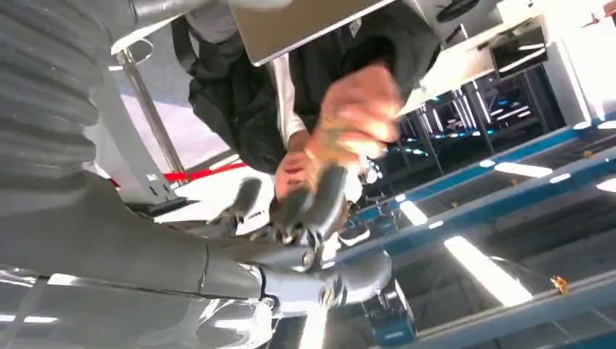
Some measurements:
Q1. Could you tell me how far apart the spot at pixel (x=445, y=38) and the spot at pixel (x=151, y=177) really are?
1: 7.3 meters
2: 2.3 meters
3: 13.1 meters
4: 4.1 meters
A1. 2

Q2. the camera and the spot at pixel (x=513, y=153) more than 7 meters apart?
1: No
2: Yes
A2. 1

Q3. Work out how far the spot at pixel (x=554, y=187) is from the spot at pixel (x=114, y=125).
1: 4.3 meters
2: 1.8 meters
3: 2.8 meters
A3. 1

Q4. Report the depth value at the spot at pixel (x=500, y=109).
1: 9.9 meters
2: 5.4 meters
A4. 2

Q5. distance camera the spot at pixel (x=114, y=125)
1: 6.1 meters
2: 2.8 meters
3: 1.3 meters
A5. 3

Q6. What distance is the spot at pixel (x=445, y=38) from the camera at?
1: 1.2 meters
2: 2.4 meters
3: 5.0 meters
4: 0.6 meters
A6. 2

Q7. How far away does the spot at pixel (x=151, y=177) sit from the point where this was shot?
1: 1.4 meters
2: 6.2 meters
3: 2.9 meters
4: 13.4 meters
A7. 1

